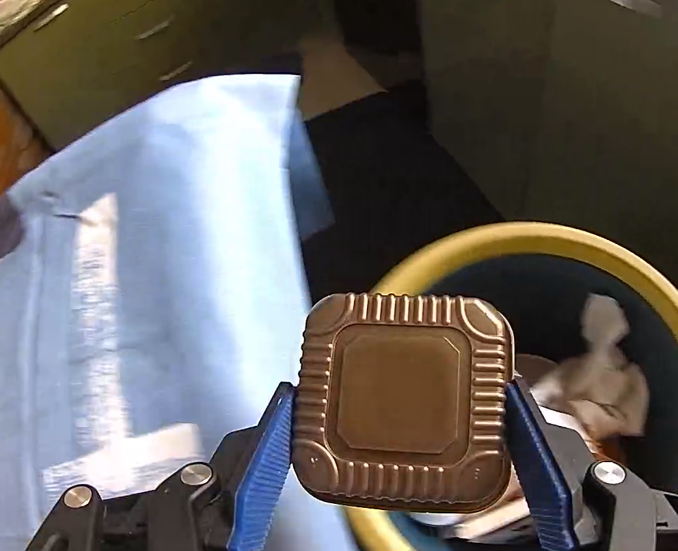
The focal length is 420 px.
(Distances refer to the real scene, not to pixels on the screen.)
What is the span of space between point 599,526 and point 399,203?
1.050 m

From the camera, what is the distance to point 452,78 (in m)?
0.826

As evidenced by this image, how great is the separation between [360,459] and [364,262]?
91.4cm

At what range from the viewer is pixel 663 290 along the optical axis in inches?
7.79

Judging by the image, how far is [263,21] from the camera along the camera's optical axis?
4.831 ft

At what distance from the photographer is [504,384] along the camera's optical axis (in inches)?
4.05

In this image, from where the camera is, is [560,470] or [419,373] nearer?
[560,470]

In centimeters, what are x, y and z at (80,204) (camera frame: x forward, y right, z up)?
(27.5, -19.9, 5.5)

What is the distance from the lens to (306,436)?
0.107 meters

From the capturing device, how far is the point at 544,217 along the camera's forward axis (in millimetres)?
746

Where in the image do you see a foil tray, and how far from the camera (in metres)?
(404, 400), 0.106 metres

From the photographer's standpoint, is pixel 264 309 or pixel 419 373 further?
pixel 264 309

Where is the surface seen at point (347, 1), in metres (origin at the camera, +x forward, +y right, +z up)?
(1.159, -0.001, 0.887)

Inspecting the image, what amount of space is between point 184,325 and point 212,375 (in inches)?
1.29

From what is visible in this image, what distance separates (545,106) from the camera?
0.571m

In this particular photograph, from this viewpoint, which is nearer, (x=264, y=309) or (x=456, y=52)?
(x=264, y=309)

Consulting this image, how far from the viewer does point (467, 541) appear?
0.217 meters

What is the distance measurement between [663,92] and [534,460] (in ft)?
1.536
